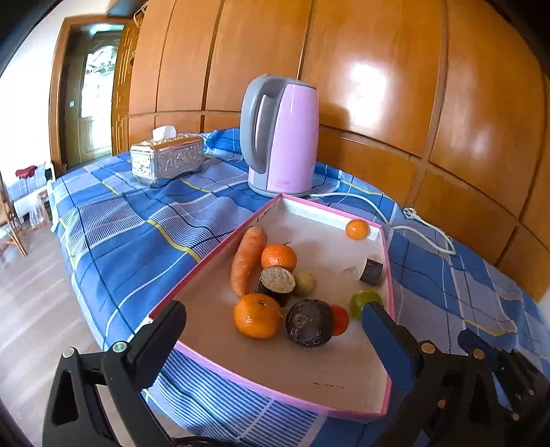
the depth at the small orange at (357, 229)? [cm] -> The camera is 31.5 centimeters from the small orange at (357, 229).
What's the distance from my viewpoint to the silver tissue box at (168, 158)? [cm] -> Looks like 41.0 centimeters.
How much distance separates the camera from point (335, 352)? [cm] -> Estimated at 16.1 centimeters.
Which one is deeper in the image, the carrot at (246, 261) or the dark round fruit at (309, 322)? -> The carrot, it's more distant.
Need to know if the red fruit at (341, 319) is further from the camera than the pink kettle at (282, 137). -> No
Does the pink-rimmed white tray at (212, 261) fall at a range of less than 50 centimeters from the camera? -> Yes
